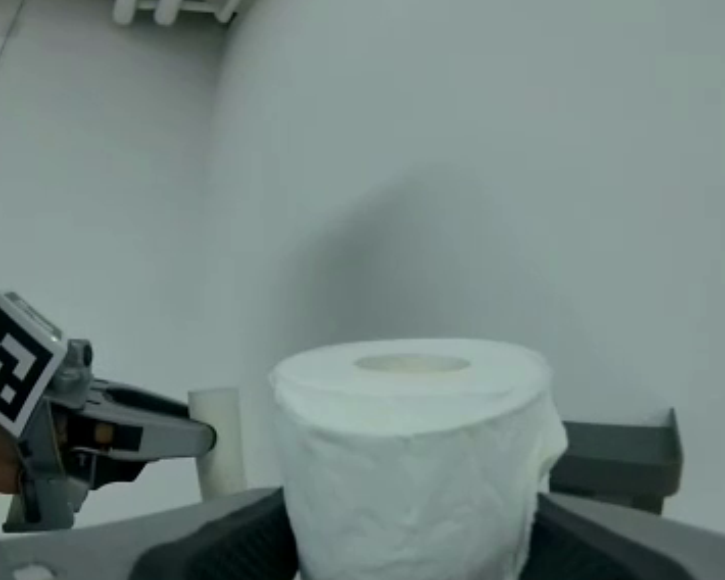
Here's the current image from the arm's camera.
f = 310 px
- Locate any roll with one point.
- (415, 491)
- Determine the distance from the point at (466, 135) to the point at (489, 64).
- 89 mm
